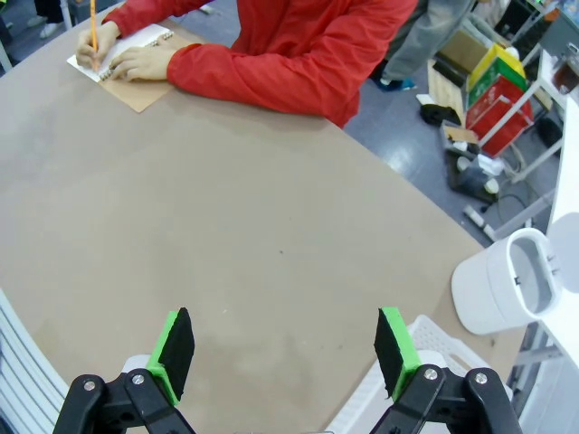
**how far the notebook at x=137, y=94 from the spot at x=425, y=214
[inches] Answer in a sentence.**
That's roughly 21.9 inches.

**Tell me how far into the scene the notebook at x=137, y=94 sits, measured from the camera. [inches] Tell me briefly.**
Estimated at 20.5 inches.

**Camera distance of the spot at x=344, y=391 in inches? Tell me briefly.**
Estimated at 15.5 inches.

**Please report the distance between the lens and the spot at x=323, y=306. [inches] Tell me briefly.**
Close to 17.2 inches.

